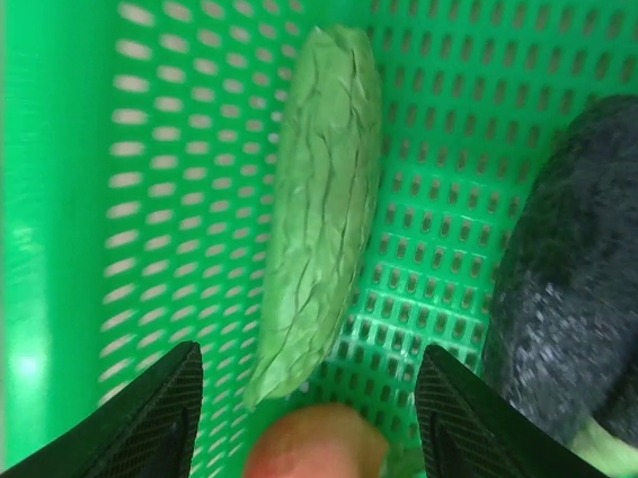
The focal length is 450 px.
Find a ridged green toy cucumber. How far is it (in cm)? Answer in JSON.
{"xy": [321, 198], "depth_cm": 13.7}
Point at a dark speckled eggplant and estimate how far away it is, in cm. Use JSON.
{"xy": [593, 276], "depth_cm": 11.3}
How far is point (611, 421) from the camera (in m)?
0.127
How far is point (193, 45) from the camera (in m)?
0.109
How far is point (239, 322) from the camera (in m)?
0.162
